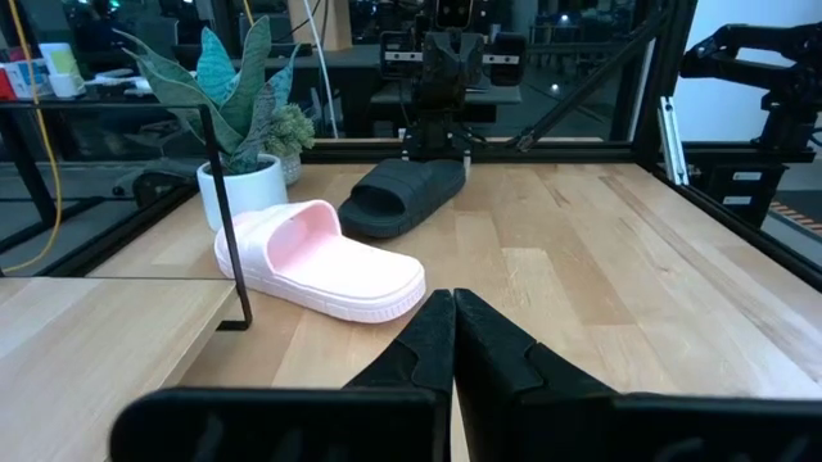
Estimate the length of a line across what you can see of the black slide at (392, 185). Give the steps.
Actual span ≈ 9.1 cm
Endpoints: (376, 165), (421, 221)
Apparent span = √((421 − 376)² + (221 − 165)²) = 72 px
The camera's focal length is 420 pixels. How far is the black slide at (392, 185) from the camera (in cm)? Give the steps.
Depth = focal length × actual span ÷ apparent span = 420 × 9.1 ÷ 72 = 53.1 cm
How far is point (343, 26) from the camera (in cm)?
124.8
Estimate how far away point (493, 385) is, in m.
0.07
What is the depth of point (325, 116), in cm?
108.8
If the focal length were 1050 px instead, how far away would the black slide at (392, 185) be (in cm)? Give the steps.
Depth = focal length × actual span ÷ apparent span = 1050 × 9.1 ÷ 72 = 132.7 cm
